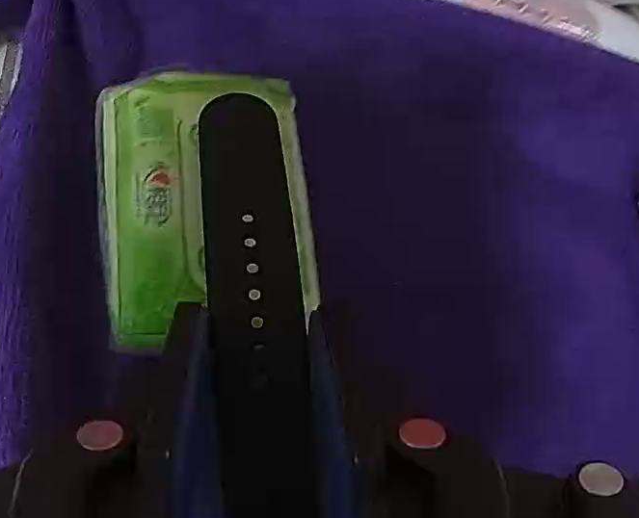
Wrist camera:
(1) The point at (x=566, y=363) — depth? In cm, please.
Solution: 21cm
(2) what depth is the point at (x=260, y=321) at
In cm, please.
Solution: 12cm
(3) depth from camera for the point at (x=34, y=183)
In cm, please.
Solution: 12cm
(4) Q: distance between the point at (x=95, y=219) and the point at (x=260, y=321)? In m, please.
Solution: 0.05m
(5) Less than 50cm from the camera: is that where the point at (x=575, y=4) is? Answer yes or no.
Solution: yes
